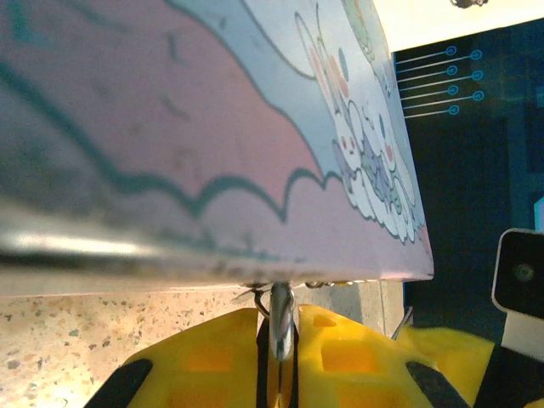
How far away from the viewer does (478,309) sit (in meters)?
0.58

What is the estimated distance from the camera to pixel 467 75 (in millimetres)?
590

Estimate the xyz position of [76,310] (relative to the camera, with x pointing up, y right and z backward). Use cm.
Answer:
(-3.4, -6.3, -10.5)

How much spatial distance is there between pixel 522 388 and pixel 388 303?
1.112 ft

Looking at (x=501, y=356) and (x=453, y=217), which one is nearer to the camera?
(x=501, y=356)

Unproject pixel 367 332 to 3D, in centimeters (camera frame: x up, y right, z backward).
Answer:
(-2.9, 2.1, -7.3)

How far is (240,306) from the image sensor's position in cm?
17.9

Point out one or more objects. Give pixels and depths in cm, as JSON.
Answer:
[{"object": "padlock", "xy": [282, 311], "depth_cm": 7.1}]

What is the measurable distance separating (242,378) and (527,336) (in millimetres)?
171

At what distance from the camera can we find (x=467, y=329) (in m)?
0.58

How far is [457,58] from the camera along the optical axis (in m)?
0.60

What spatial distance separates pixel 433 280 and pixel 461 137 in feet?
0.88

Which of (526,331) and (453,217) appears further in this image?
(453,217)

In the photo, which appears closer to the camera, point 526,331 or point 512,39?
point 526,331

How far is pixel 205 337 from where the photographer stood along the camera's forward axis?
0.07 m

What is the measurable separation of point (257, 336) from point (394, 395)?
0.03 meters

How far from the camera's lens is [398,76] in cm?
65.3

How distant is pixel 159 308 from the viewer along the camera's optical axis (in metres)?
0.13
